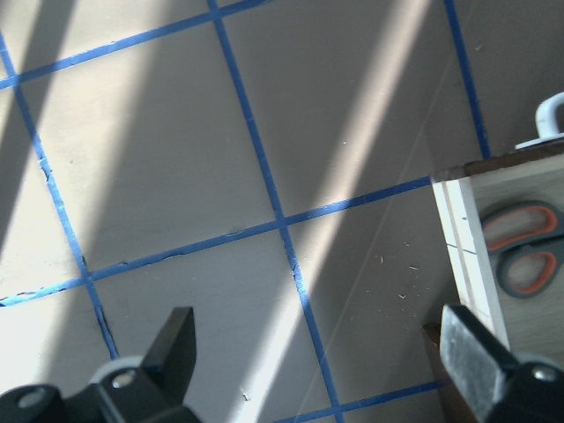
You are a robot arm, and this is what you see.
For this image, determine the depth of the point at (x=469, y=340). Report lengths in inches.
4.7

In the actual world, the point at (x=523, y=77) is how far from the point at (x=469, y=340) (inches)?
16.2

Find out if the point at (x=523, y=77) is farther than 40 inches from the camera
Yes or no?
no

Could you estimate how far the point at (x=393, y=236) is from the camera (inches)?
17.8

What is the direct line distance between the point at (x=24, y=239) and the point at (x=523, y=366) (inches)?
19.7

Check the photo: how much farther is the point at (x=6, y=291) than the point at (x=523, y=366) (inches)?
14.3

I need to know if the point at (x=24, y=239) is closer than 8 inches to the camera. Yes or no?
no

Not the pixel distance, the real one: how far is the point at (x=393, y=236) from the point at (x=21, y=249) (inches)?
16.2

